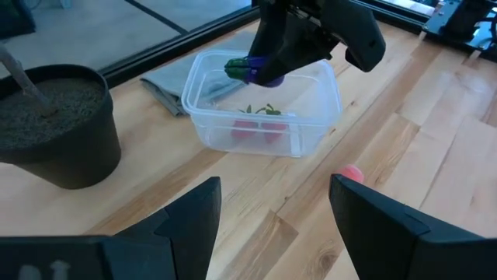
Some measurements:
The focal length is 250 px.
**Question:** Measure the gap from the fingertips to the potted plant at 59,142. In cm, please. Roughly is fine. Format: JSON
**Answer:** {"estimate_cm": 21}

